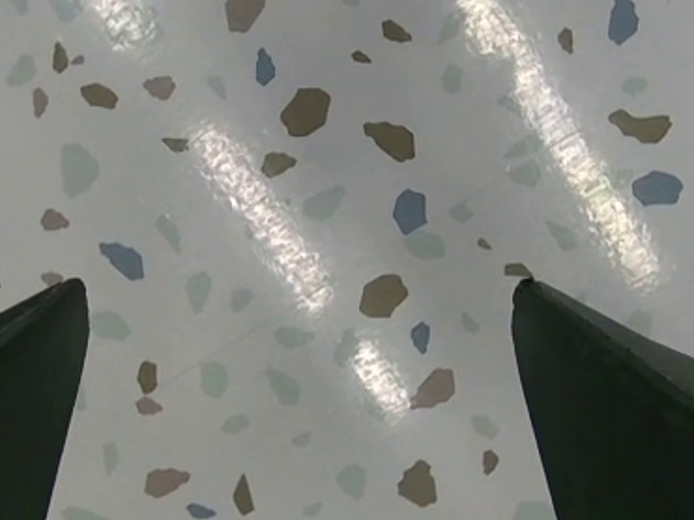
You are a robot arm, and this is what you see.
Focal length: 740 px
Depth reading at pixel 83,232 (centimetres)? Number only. 27
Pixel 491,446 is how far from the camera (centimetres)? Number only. 28
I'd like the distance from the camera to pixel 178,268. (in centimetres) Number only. 27
